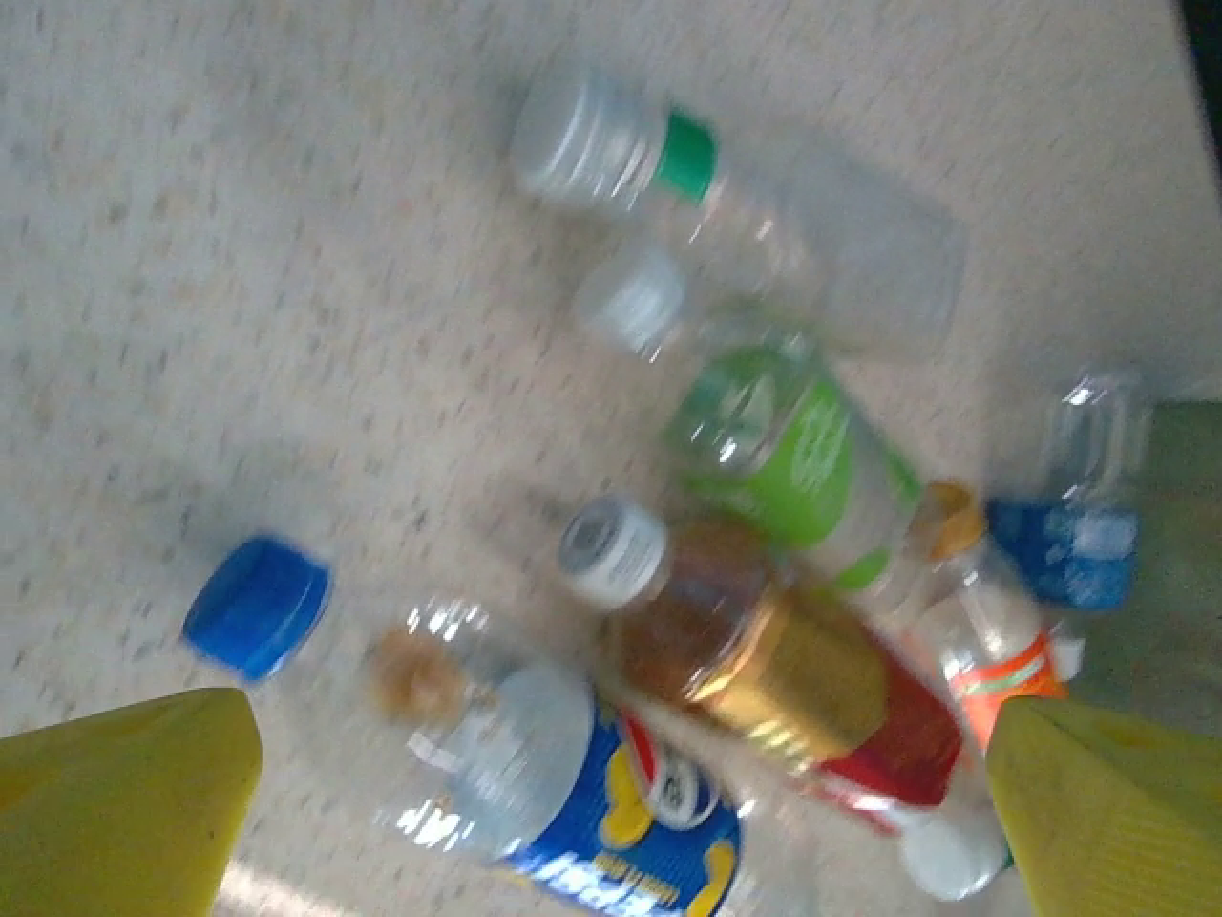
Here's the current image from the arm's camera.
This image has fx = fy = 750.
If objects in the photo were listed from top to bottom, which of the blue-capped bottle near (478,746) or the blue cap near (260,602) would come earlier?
The blue cap.
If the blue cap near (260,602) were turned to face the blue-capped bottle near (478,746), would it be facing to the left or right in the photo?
Right.
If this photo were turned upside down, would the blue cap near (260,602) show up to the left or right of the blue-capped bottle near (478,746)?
Right.
